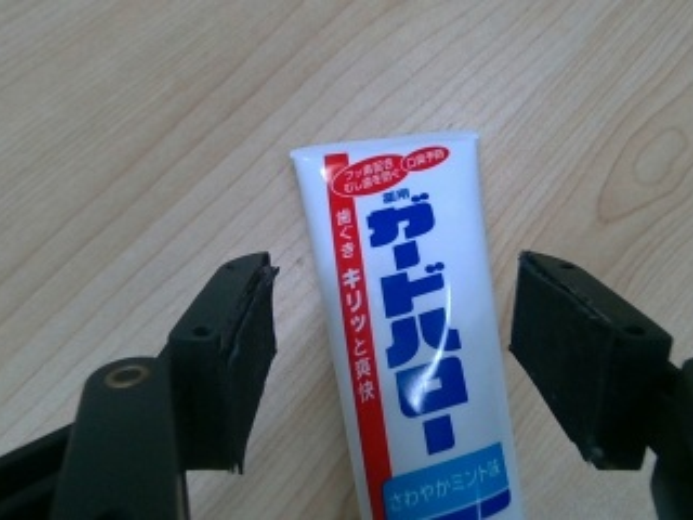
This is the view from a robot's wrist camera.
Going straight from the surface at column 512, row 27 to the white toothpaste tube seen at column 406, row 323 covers 11.8 cm.
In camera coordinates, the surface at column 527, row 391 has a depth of 14.7 cm.
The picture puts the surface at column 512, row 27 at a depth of 16.9 cm.
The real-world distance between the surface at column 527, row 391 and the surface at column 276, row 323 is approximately 8.2 cm.
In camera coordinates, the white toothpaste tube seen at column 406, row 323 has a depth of 12.7 cm.
